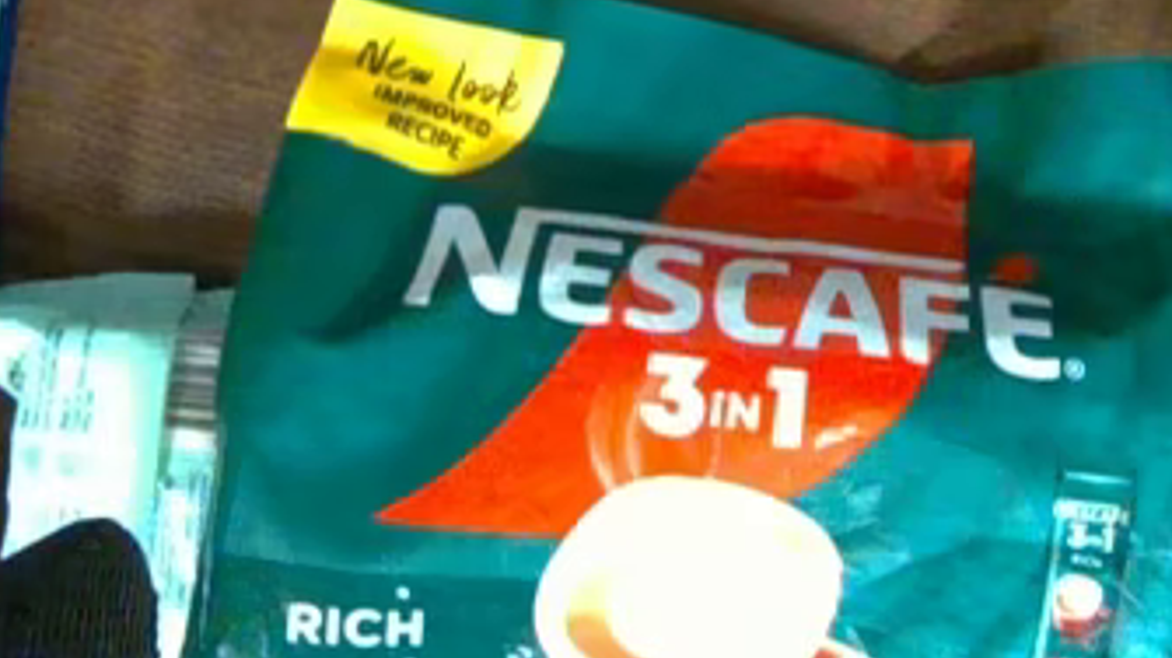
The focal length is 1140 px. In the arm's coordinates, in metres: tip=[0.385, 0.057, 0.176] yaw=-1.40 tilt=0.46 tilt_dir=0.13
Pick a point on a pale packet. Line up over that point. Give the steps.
Pale packet: at (85, 418)
Where the gripper would land: (728, 362)
Offset right in the image ≈ -0.135 m
Offset up in the image ≈ -0.016 m
Image right, in the arm's axes = (cos(yaw), sin(yaw)) = (cos(-1.40), sin(-1.40)) = (0.170, -0.985)
Image up, in the arm's axes = (-sin(yaw), cos(yaw)) = (0.985, 0.170)
Move = offset right * image right + offset up * image up = -0.135 * (0.170, -0.985) + (-0.016) * (0.985, 0.170) = (-0.039, 0.130) m
Goal = tip + move = (0.385, 0.057) + (-0.039, 0.130) = (0.346, 0.187) m
Length of the move = sqrt((-0.039)^2 + 0.130^2) = 0.136 m
Lined up before the move (within 0.02 m)? 0.136 >= 0.02, so no
